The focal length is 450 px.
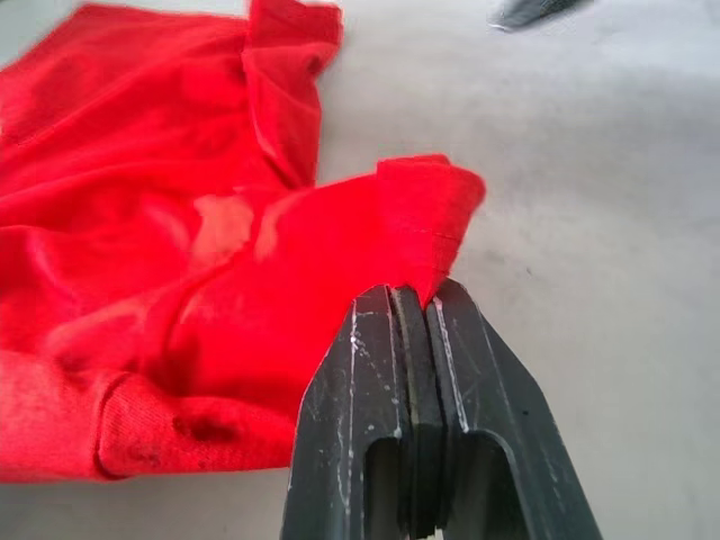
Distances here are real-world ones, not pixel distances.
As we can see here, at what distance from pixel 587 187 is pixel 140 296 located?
0.209 metres

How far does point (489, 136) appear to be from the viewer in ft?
0.815

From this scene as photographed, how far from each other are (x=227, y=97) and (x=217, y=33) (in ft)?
0.274

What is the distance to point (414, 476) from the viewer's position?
0.197ft

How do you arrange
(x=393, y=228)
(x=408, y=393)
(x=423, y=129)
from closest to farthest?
(x=408, y=393), (x=393, y=228), (x=423, y=129)

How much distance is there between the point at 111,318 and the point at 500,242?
155 mm

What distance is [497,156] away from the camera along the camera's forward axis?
0.237 metres

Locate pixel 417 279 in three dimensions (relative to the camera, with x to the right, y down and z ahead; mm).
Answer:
(10, 2, 81)

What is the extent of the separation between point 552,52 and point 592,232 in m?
0.179

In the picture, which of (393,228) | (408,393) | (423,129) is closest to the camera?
(408,393)

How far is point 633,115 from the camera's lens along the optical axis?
0.862 ft

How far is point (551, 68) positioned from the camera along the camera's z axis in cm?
29.8

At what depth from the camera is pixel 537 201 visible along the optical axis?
214 millimetres

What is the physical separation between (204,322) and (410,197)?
0.248ft

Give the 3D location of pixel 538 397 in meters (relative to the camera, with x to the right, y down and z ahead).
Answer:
(0.024, 0.018, 0.061)

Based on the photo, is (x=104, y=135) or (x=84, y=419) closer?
(x=84, y=419)

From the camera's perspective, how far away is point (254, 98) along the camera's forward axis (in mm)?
234

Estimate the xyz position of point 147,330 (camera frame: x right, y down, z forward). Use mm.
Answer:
(-64, 19, 132)

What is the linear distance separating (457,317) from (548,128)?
0.728 ft

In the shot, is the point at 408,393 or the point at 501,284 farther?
the point at 501,284

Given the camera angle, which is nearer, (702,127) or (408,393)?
(408,393)

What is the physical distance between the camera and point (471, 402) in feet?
0.194

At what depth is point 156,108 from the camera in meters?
0.242
